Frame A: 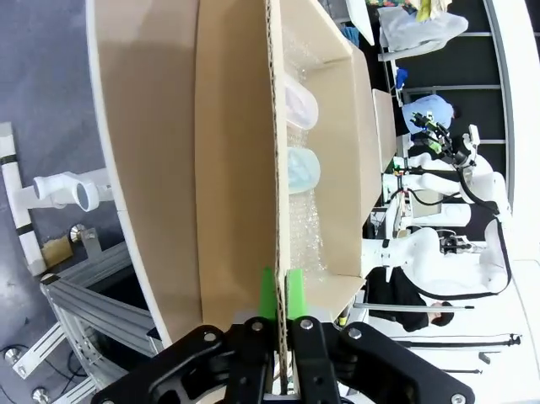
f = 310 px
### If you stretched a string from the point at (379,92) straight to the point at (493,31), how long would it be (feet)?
10.8

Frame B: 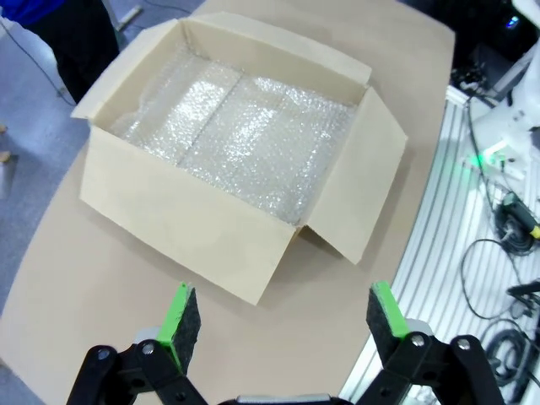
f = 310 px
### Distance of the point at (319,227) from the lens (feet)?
1.2

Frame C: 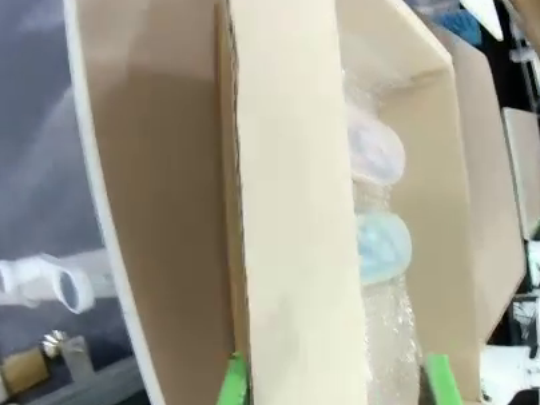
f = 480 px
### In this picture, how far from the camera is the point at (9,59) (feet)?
3.6

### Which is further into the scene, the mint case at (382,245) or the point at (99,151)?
mint case at (382,245)

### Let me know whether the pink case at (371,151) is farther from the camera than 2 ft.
No.

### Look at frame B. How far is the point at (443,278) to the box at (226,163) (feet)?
1.7

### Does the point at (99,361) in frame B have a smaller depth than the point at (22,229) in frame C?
Yes.

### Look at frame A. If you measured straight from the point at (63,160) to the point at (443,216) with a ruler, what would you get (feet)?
15.3

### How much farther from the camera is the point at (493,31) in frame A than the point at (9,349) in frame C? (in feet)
7.3

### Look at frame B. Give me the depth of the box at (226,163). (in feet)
1.6

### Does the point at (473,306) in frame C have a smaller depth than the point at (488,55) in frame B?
Yes.

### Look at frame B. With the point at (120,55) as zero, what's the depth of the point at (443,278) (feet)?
0.4

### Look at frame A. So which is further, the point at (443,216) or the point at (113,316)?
point at (443,216)

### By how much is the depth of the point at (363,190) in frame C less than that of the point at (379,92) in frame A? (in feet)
5.9

